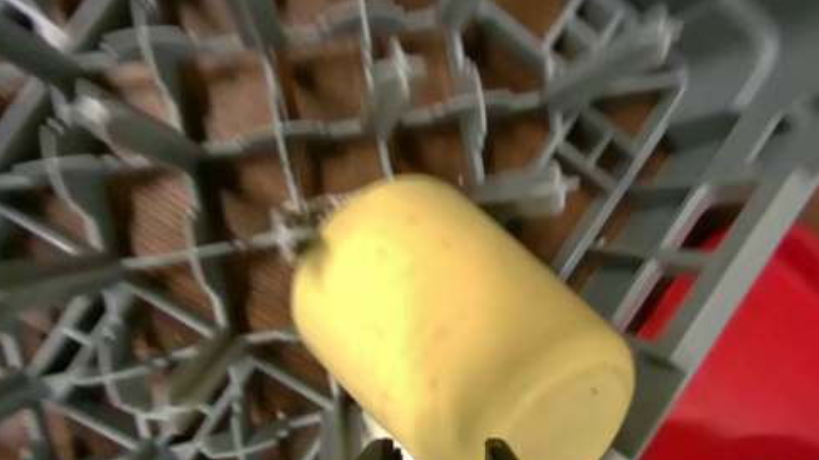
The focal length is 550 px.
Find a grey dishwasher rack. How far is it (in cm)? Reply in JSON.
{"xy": [744, 223], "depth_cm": 16.2}
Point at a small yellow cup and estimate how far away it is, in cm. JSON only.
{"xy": [459, 341], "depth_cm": 13.3}
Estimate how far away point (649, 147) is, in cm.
24.2
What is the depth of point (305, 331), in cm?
17.3
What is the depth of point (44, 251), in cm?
20.4
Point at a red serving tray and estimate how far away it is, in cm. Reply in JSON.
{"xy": [813, 410], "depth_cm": 28.0}
